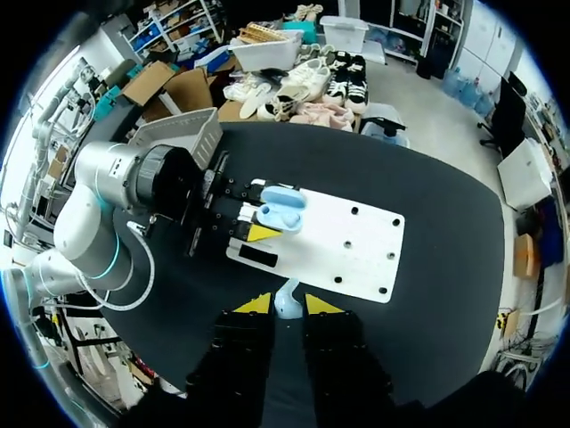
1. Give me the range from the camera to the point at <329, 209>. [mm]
323 mm.
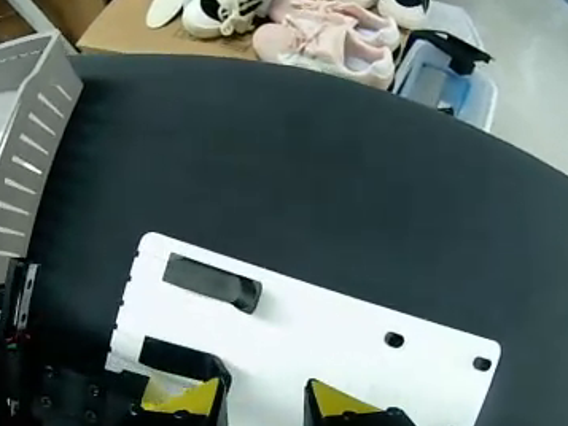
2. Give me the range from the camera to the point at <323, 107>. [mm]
272 mm.
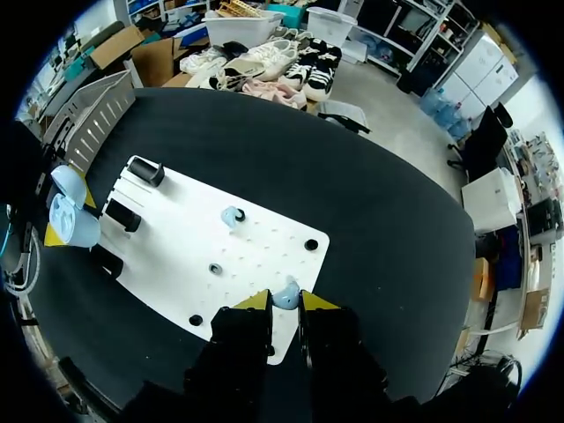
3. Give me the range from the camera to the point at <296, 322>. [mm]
173 mm.
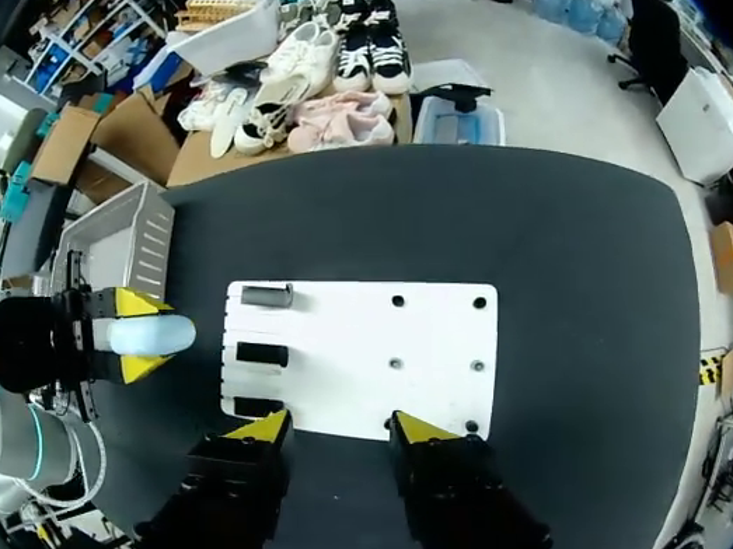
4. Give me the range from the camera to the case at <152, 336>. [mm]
129 mm.
